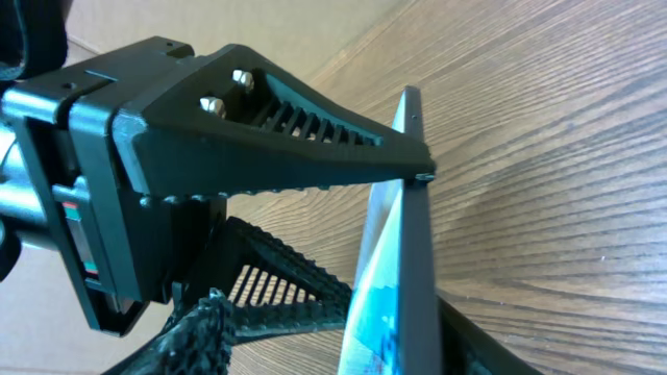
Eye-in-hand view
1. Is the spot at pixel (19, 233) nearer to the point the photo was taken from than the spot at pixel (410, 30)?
yes
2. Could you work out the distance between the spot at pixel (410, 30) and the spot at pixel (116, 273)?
42.1 centimetres
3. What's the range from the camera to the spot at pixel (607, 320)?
17.2 centimetres
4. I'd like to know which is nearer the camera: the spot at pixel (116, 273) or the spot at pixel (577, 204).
the spot at pixel (116, 273)
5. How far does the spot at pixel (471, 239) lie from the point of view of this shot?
25.0 centimetres
